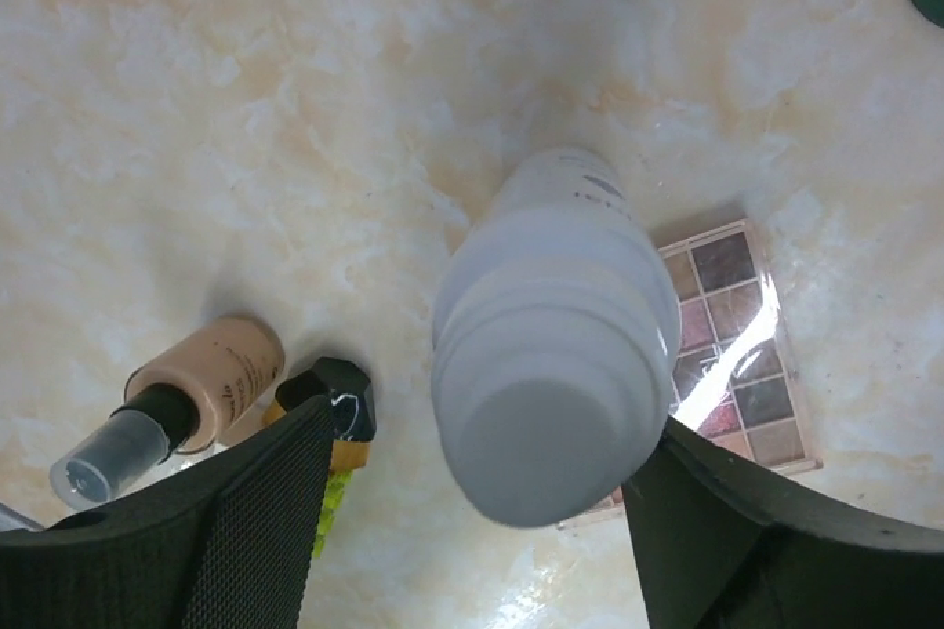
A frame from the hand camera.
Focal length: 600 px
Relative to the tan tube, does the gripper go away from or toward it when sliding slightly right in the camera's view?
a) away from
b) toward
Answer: a) away from
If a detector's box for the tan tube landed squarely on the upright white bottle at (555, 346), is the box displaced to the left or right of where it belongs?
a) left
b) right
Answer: b) right
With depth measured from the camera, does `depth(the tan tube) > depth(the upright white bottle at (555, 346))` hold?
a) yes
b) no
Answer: a) yes
